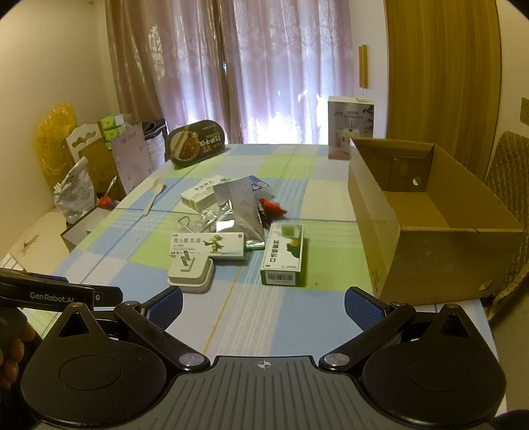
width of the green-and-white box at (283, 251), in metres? I'd put it at 0.055 metres.
